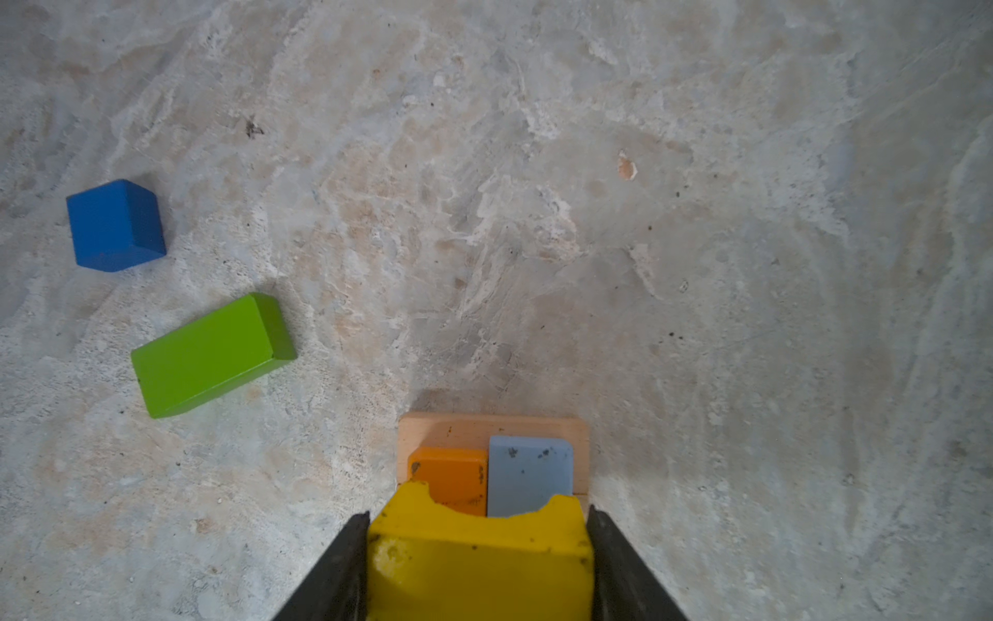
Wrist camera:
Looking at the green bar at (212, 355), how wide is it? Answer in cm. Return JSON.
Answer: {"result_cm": 3.1}
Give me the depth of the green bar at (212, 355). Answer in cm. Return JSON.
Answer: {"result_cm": 14.7}
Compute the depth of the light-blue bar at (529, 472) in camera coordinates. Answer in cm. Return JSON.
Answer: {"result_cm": 12.1}
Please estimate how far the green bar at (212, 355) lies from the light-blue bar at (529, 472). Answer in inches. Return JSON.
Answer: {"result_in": 5.4}
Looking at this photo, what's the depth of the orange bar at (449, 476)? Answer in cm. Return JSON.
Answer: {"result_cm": 12.3}
